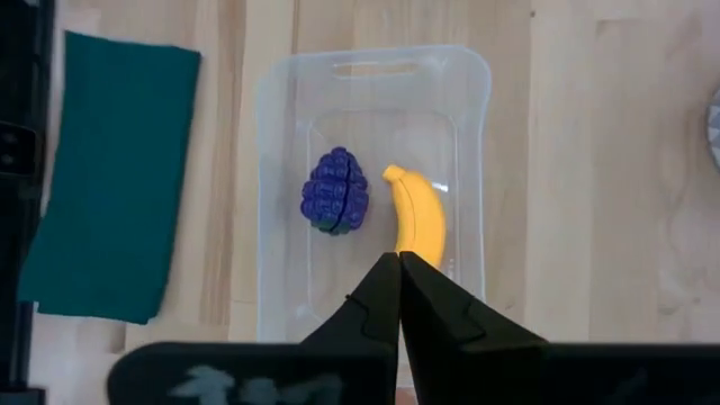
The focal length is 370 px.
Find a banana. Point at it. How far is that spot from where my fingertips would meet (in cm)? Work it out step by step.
Where the fingertips would meet: at (397, 266), depth ≈ 10.9 cm
Banana: at (419, 206), depth ≈ 25.1 cm
Forward = object depth - fingertip depth = 25.1 - 10.9 = 14.2 cm
Right of the fingertips ≈ 2.9 cm
Down from the fingertips ≈ -1.7 cm
Straight-line distance = √(forward² + right² + down²) = √(14.2² + 2.9² + (-1.7)²) = 14.6 cm
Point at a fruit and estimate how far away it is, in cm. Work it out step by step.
Location: (335, 198)
Edges: (319, 228), (356, 161)
Apparent size = √((356 - 319)² + (228 - 161)²) = 77 px
Physical size ≈ 5.5 cm
Distance = focal length × physical size / apparent size = 370 × 5.5 / 77 = 26.4 cm
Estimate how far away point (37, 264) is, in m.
0.297
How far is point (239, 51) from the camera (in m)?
0.308
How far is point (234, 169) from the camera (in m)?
0.305
